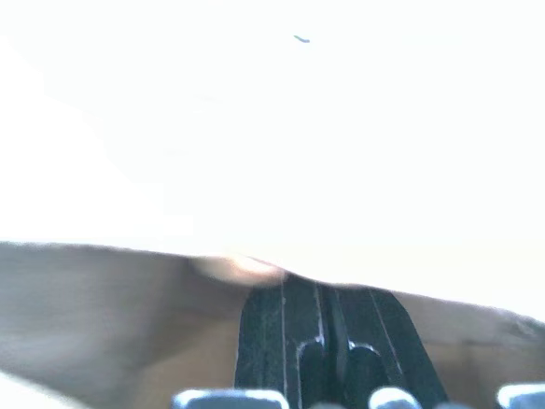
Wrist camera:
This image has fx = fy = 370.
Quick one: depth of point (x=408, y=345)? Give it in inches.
2.4 inches
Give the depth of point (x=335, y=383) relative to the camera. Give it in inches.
2.5 inches
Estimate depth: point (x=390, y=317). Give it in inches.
2.6 inches
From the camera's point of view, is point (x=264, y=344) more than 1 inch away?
Yes
